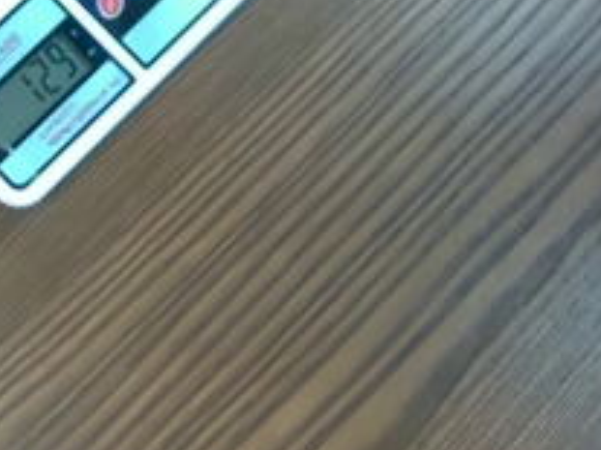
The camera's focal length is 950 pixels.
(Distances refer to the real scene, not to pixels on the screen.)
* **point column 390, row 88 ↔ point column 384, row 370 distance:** 121 millimetres
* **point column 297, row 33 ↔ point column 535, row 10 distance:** 110 millimetres
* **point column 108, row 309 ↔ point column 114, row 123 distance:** 76 millimetres
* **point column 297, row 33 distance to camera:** 422 millimetres
